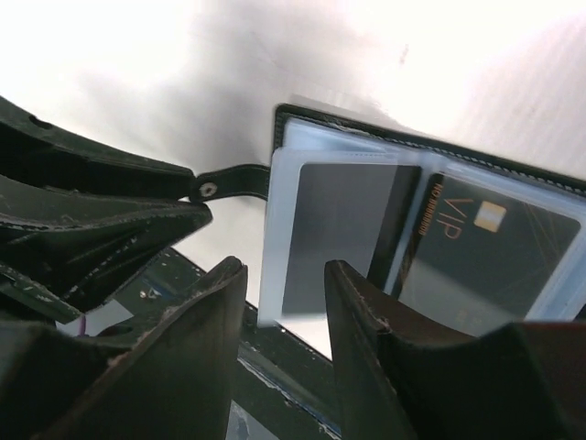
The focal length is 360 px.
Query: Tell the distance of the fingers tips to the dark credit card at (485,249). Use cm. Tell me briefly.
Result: 8.8 cm.
